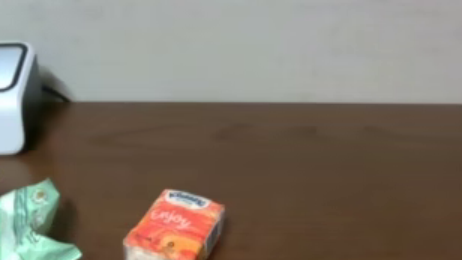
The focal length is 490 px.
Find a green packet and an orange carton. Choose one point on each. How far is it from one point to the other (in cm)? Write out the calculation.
Green packet: at (17, 257), depth ≈ 31.1 cm
Orange carton: at (170, 241), depth ≈ 33.1 cm
Offset in the image plane ≈ 9.8 cm
Depth offset = 33.1 - 31.1 = 2.0 cm
Total distance = √(offset in the image plane² + depth offset²) = √(9.8² + 2.0²) = 10.0 cm
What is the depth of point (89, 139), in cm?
53.3
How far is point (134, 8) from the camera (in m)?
0.558
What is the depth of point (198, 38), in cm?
56.9
